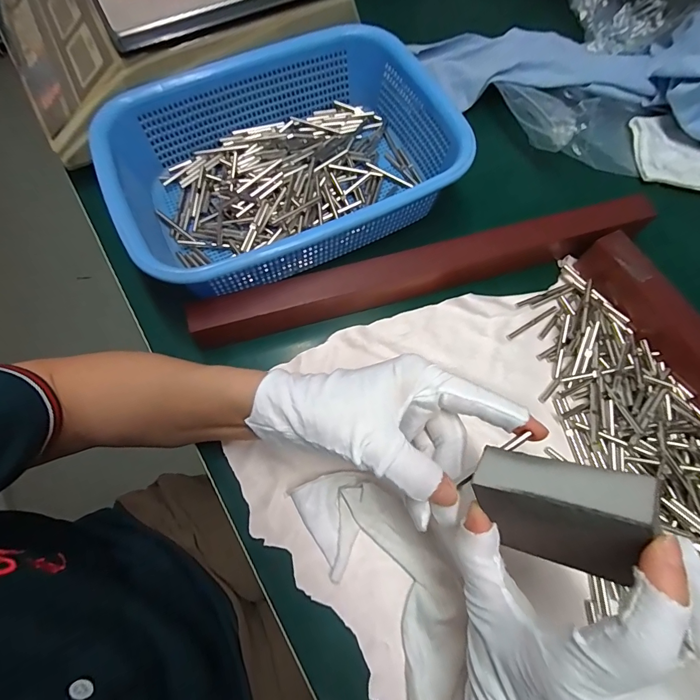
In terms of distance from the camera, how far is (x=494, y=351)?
12.82 inches

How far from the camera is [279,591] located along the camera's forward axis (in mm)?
262

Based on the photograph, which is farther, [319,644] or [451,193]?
[451,193]

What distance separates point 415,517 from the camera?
21.0 cm

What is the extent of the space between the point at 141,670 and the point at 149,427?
0.448 feet

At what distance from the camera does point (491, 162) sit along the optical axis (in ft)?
1.45

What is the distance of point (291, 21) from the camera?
0.35 m

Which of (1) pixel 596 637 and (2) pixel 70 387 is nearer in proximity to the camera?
(1) pixel 596 637

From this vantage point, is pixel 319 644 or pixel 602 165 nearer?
pixel 319 644

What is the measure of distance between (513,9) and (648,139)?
13.23 inches

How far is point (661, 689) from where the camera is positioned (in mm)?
135

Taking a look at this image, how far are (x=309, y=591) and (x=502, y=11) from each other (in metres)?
0.77

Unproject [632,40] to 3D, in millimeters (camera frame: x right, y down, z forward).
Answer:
(321, -351, 440)

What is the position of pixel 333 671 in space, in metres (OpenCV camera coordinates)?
(-0.010, 0.203, 0.245)

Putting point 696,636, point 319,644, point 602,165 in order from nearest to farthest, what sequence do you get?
1. point 696,636
2. point 319,644
3. point 602,165

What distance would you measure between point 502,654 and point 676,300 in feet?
0.94

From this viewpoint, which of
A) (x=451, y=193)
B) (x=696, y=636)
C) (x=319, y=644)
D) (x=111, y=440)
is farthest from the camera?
(x=451, y=193)

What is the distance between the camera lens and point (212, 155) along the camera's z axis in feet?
1.25

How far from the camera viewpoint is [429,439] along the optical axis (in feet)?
0.74

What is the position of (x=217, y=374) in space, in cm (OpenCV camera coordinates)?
(-8.5, 1.6, 24.8)

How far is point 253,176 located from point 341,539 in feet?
1.07

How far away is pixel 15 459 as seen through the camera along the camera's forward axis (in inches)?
9.28

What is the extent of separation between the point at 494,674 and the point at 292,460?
0.565ft
